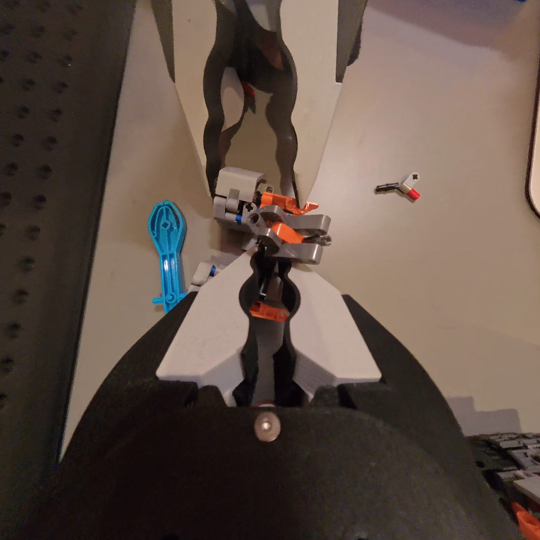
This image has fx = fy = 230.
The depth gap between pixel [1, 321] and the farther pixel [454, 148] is 1.5 inches.
